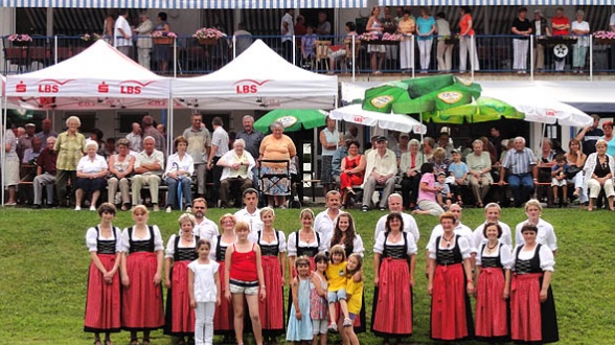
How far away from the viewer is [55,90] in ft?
72.6

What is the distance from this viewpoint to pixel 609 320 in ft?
54.8

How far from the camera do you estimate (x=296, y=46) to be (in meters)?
30.3

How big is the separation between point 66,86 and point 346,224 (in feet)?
28.3

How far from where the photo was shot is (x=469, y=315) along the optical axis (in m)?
15.4

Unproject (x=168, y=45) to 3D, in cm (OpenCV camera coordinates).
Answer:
(-332, -304, 2991)

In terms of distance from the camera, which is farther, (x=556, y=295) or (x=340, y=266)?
(x=556, y=295)

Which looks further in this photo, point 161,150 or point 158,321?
point 161,150

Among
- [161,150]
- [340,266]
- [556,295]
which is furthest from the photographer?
[161,150]

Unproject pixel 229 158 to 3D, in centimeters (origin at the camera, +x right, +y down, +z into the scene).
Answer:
(-135, -24, 2162)

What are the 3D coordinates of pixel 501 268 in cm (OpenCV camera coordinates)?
(235, 116, 1512)

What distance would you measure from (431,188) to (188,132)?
491cm

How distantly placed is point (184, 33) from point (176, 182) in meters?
11.4

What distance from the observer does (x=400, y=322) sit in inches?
602

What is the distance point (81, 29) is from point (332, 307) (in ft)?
63.9

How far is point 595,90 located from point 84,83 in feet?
42.1

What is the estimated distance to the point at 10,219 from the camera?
20.8 m

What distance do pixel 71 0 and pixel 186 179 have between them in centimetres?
1038

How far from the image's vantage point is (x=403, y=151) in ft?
73.7

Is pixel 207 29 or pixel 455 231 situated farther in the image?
pixel 207 29

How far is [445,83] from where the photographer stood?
71.2 ft

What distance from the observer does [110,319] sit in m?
15.1

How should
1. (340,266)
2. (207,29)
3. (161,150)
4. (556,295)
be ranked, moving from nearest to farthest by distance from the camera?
(340,266), (556,295), (161,150), (207,29)
